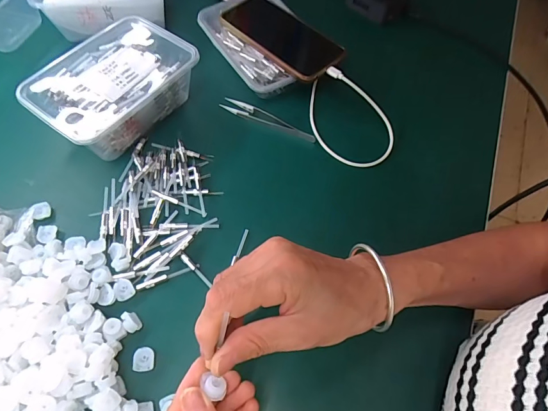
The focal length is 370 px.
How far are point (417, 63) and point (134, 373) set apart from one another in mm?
551

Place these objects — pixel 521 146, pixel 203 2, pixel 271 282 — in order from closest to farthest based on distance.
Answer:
pixel 271 282
pixel 203 2
pixel 521 146

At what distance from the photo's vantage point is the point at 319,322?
220 millimetres

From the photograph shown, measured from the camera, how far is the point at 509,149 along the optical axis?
1.484 metres

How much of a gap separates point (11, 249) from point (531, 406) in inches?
16.43

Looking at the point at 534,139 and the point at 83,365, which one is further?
the point at 534,139

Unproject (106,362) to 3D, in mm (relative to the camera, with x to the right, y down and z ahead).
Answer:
(-133, 125, 293)

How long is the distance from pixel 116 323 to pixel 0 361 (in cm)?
8.4

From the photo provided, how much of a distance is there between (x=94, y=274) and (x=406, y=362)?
291 millimetres

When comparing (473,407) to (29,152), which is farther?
(29,152)

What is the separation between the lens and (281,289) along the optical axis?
0.207 m

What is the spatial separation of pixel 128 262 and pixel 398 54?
1.576 ft

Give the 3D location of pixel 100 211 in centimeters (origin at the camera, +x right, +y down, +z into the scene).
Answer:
(-18.0, 0.6, 38.3)

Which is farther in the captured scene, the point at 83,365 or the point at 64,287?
the point at 64,287

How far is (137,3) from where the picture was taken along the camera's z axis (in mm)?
484

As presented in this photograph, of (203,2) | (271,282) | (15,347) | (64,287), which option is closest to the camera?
(271,282)

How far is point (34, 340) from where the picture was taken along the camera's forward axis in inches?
11.54

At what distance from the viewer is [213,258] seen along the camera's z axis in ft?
1.196

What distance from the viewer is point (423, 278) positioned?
26.2 cm

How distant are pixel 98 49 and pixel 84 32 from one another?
11.2 centimetres

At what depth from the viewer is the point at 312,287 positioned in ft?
0.699

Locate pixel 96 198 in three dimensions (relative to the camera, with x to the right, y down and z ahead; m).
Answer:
(-0.190, -0.008, 0.393)

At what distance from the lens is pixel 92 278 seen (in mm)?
337
